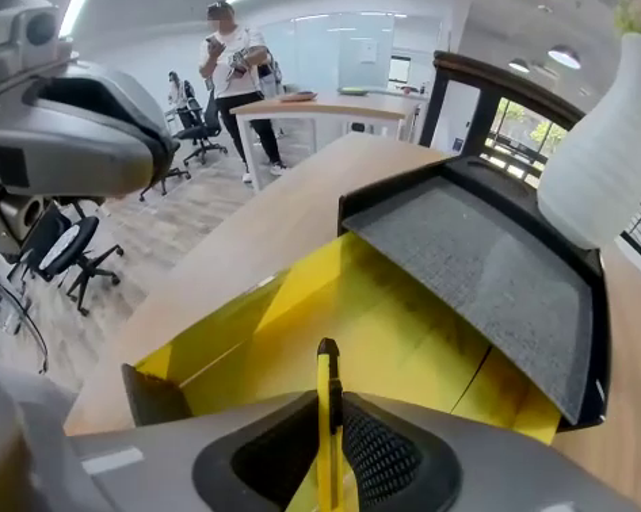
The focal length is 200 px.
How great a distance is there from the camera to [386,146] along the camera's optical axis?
46.4 centimetres

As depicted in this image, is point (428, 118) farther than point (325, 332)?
Yes

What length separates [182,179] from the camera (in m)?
2.264

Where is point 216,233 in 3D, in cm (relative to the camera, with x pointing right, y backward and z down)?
(-13.3, -25.0, -3.1)

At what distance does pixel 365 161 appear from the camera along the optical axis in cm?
39.0

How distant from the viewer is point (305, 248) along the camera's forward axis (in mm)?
223

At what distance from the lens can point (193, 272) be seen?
8.17 inches

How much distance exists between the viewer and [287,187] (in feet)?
1.051

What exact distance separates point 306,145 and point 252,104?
1763mm

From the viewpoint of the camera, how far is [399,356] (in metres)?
0.133

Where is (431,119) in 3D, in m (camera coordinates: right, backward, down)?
(0.336, -0.547, -0.439)

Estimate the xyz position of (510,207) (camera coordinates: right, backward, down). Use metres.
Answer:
(0.182, -0.155, -0.054)

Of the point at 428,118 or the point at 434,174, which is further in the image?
the point at 428,118

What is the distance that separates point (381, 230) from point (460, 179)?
0.128m

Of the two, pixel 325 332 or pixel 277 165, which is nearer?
pixel 325 332

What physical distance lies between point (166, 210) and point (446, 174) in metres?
2.330

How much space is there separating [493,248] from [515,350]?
8.3 cm

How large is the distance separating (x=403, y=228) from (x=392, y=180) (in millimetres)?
44

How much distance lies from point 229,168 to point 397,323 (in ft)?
8.886

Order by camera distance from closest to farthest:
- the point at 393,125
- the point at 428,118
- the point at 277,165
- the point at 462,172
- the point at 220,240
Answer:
the point at 462,172, the point at 220,240, the point at 428,118, the point at 393,125, the point at 277,165

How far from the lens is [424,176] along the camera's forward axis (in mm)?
183

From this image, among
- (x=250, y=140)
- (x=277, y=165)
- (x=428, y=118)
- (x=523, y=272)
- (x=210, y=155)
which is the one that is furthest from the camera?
(x=210, y=155)

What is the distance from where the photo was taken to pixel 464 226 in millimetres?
145
